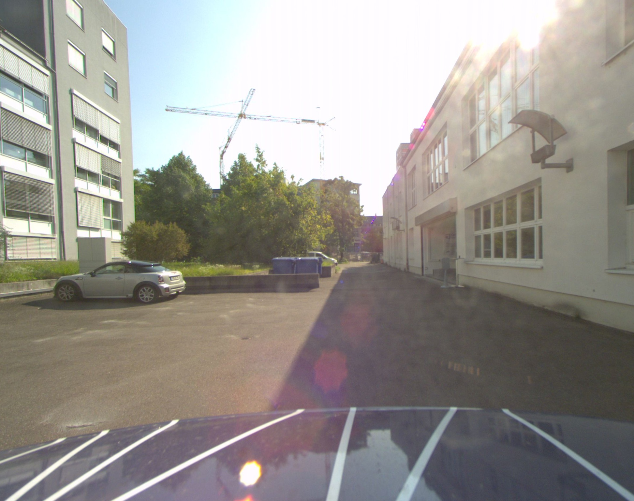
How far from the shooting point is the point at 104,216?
23.3 m

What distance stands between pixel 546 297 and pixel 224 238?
1860 centimetres

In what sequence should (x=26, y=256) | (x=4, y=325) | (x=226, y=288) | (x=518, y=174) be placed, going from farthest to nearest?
(x=26, y=256)
(x=226, y=288)
(x=4, y=325)
(x=518, y=174)

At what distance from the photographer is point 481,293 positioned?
31.7 ft

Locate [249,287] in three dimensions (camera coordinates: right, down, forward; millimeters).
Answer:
(-2605, 1532, 12403)

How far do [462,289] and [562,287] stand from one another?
529cm

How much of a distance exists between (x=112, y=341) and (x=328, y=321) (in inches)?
174

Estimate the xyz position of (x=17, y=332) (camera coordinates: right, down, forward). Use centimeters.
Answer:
(-671, 188, 765)

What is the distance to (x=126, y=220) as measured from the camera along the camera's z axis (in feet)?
84.7

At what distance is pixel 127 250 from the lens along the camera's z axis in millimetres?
21281

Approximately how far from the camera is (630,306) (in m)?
4.14

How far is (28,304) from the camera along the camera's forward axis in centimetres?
1077

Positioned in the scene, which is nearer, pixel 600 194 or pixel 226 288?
pixel 600 194

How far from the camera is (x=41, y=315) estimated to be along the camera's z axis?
30.4 ft

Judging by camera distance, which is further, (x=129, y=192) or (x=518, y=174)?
(x=129, y=192)

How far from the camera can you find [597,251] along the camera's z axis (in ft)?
15.8

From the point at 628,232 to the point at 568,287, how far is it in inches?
58.7

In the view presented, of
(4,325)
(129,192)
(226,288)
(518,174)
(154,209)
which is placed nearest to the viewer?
(518,174)

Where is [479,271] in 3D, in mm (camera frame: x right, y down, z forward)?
(5797, 735, 9841)

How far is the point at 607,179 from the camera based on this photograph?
4.59 meters

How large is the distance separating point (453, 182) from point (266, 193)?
12938mm

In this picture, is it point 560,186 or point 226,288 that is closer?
point 560,186

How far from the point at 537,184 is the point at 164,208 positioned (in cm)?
3399
